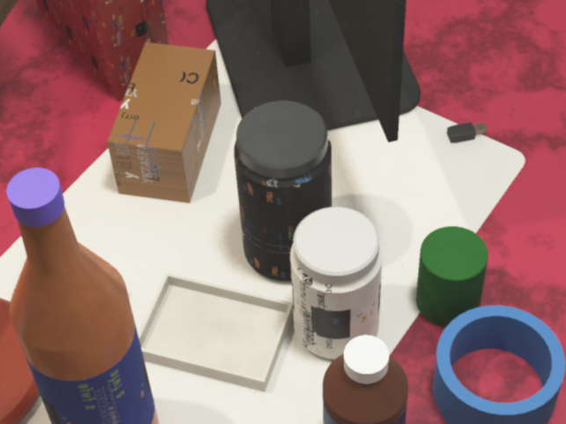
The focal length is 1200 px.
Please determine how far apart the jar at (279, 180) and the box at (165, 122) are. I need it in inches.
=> 6.6
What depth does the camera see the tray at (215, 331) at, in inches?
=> 38.2
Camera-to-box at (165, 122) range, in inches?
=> 40.3
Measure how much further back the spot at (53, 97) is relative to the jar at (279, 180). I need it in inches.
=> 9.8
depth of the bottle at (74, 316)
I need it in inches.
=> 29.1
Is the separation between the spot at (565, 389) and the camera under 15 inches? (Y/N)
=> N
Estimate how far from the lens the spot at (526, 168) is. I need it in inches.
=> 42.2
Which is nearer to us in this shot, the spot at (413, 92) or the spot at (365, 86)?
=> spot at (365, 86)
